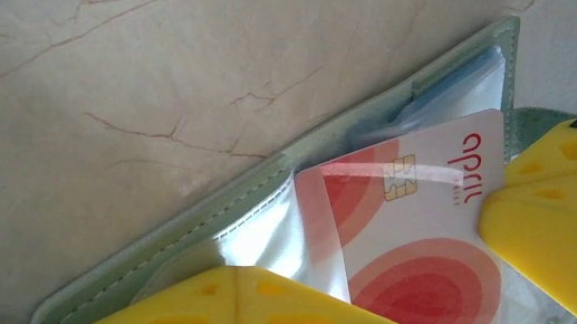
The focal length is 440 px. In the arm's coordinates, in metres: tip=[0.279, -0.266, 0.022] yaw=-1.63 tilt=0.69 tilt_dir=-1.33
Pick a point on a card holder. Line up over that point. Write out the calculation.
Card holder: at (130, 274)
Going straight down, the gripper lands at: (222, 278)
Error right in the image ≈ -0.022 m
Error up in the image ≈ 0.011 m
Image right, in the arm's axes = (cos(yaw), sin(yaw)) = (cos(-1.63), sin(-1.63)) = (-0.059, -0.998)
Image up, in the arm's axes = (-sin(yaw), cos(yaw)) = (0.998, -0.059)
Move = error right · image right + error up · image up = -0.022 · (-0.059, -0.998) + 0.011 · (0.998, -0.059) = (0.012, 0.021) m
New position = tip + move = (0.279, -0.266) + (0.012, 0.021) = (0.291, -0.245) m
Distance to move = √(0.012² + 0.021²) = 0.024 m
Lined up before the move (within 0.02 m)? 0.024 ≥ 0.02, so no
